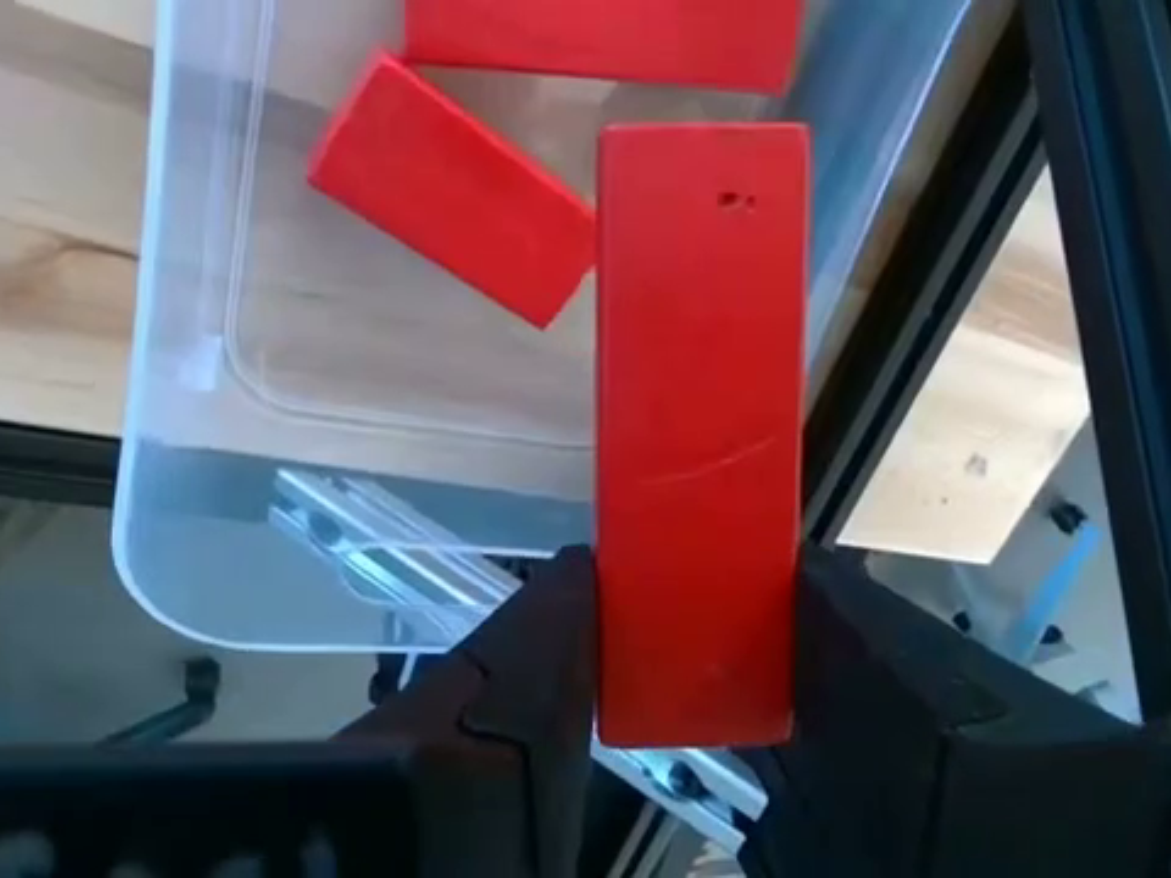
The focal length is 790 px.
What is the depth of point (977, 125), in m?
0.22
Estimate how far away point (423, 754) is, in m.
0.04
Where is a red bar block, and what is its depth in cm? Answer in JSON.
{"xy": [723, 45], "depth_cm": 17.7}
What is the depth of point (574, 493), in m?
0.25
